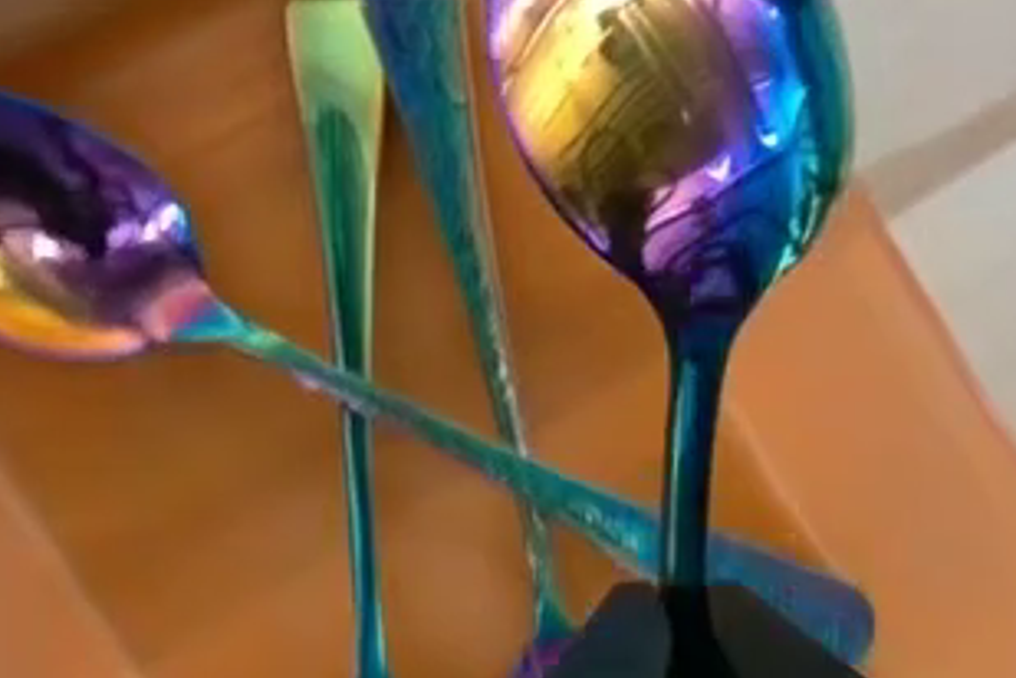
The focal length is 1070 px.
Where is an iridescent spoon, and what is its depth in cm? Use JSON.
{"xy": [662, 11], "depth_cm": 9.2}
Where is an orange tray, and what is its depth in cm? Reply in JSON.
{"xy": [27, 541], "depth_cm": 17.4}
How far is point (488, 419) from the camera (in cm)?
18.7
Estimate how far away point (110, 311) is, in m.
0.159
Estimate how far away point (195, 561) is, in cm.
17.9
